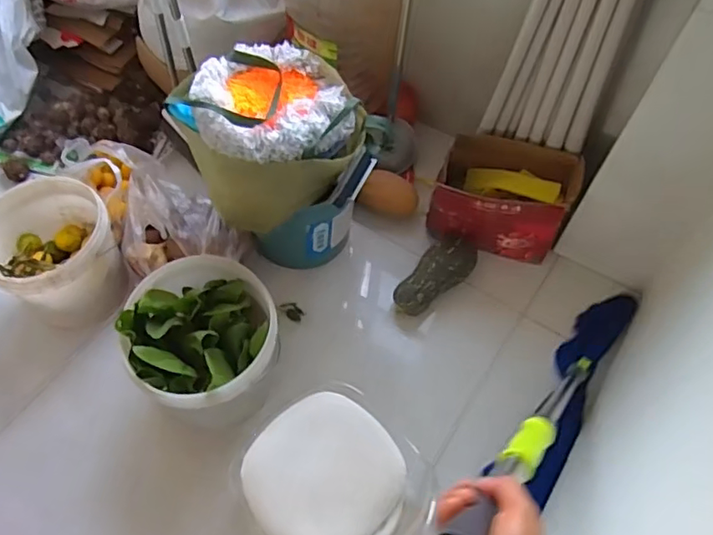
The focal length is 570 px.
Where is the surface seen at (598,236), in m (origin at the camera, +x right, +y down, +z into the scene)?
(0.495, -0.067, 1.259)

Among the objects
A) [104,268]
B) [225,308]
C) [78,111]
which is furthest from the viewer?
[78,111]

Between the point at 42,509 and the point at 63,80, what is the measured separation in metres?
1.172

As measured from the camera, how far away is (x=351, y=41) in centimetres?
123.7

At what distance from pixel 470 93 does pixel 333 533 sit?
40.88 inches

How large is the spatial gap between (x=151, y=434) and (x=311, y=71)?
0.772 metres

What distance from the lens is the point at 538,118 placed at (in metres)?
1.207

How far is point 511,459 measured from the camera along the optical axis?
1.937 ft

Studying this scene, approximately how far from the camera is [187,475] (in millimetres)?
1153

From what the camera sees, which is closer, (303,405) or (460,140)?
(303,405)

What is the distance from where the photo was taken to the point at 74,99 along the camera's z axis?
1.480m

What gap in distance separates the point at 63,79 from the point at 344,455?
1364mm

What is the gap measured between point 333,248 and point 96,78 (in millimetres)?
928

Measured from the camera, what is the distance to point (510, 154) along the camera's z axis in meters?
1.288

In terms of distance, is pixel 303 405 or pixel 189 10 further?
pixel 189 10

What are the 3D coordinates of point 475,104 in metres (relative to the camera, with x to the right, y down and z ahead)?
(0.291, -0.408, 1.444)

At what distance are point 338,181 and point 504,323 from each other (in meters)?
0.494

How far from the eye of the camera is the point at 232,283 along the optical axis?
42.38 inches

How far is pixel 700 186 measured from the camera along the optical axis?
105.7cm

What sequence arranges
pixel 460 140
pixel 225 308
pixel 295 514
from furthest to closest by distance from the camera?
pixel 460 140 > pixel 225 308 > pixel 295 514

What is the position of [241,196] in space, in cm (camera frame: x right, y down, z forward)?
(-22.7, -13.9, 109.5)

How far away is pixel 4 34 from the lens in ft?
4.551
